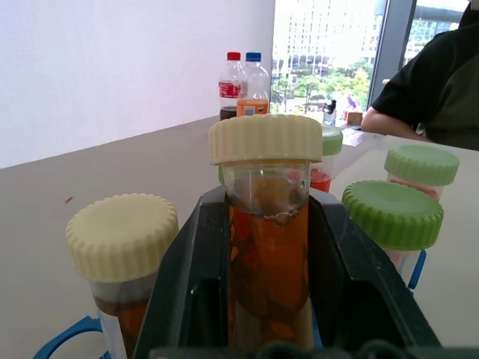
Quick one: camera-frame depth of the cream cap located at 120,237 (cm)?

9.3

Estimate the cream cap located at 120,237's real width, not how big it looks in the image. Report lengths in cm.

3.7

